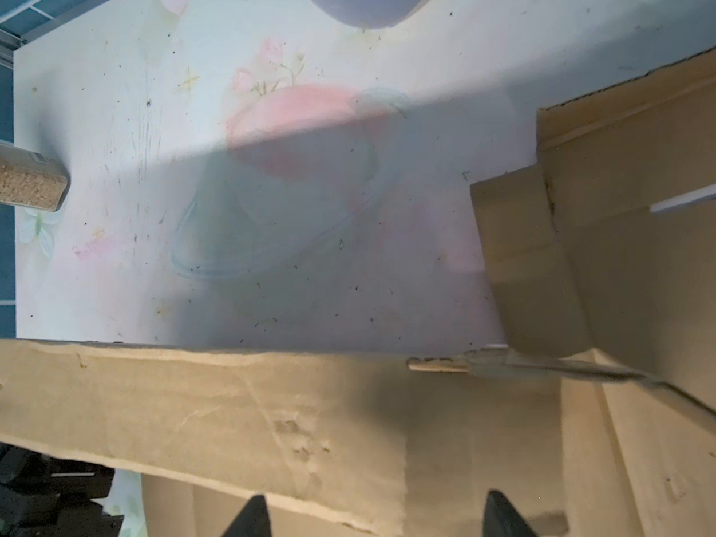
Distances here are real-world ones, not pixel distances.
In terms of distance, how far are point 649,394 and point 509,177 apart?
0.150 metres

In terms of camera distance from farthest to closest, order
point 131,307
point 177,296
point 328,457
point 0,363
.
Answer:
point 131,307
point 177,296
point 0,363
point 328,457

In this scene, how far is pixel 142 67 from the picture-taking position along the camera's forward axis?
1.455ft

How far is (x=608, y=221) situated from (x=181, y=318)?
0.378 metres

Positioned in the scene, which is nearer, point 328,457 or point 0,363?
point 328,457

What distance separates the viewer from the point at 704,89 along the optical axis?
0.214 meters

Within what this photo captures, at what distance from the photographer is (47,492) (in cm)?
23.2

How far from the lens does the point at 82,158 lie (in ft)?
1.592

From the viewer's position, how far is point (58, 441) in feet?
0.580

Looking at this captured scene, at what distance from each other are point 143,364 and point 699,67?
0.308 metres

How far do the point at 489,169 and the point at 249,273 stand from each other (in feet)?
0.732

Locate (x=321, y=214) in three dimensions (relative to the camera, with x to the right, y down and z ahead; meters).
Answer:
(-0.029, -0.041, 0.330)

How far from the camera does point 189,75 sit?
41.0cm

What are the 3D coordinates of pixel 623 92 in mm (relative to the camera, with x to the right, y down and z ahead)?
(146, -90, 214)

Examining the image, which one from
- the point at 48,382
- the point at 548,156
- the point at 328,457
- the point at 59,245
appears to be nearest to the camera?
the point at 328,457

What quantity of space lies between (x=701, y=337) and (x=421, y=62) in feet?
0.817

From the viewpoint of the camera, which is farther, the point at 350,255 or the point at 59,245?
the point at 59,245

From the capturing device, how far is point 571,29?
0.835 feet

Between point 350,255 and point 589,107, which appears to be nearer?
point 589,107

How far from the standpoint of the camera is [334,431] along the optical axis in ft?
0.427

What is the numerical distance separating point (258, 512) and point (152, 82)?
0.465 meters

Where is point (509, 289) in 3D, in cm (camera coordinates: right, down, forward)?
(10.3, 1.4, 26.0)

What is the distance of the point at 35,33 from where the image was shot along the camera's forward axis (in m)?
0.582
